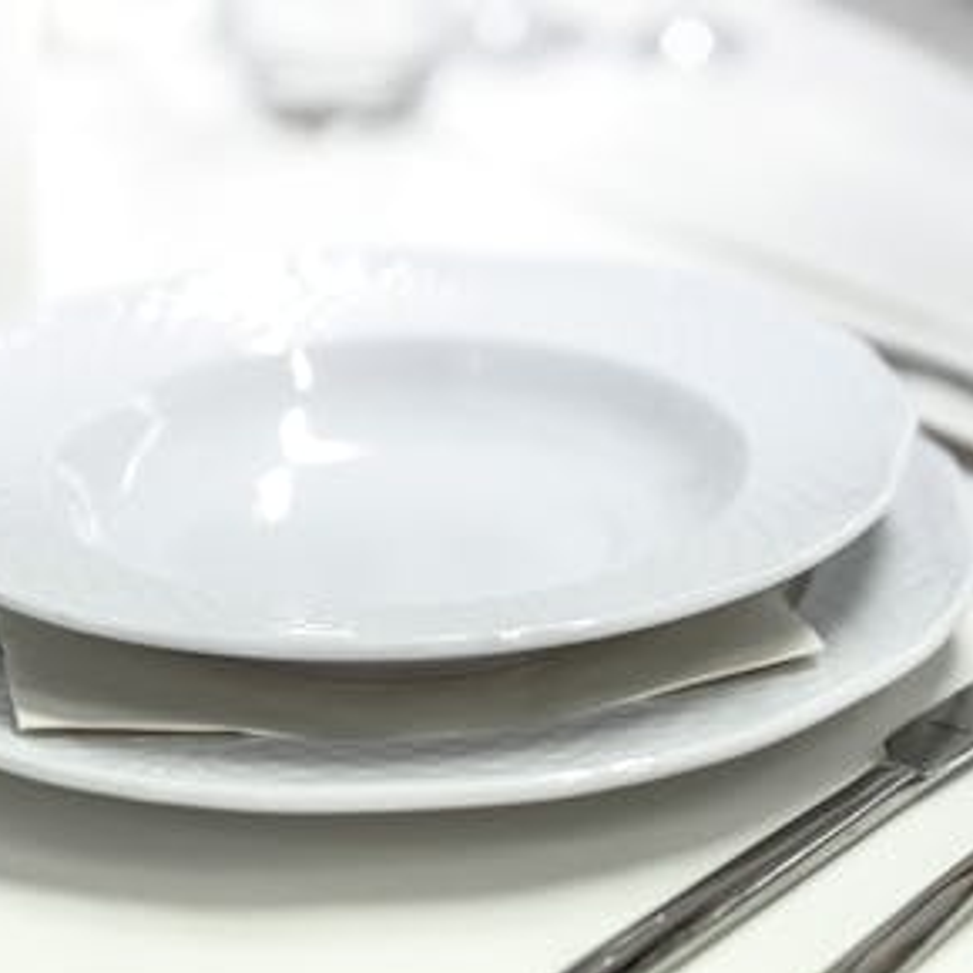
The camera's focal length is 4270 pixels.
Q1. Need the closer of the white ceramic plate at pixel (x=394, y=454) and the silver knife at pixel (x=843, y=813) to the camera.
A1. The silver knife.

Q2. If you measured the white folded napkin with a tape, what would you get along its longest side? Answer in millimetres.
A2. 157 mm.

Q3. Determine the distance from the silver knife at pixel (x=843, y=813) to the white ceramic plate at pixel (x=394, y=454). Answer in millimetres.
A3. 187 mm.

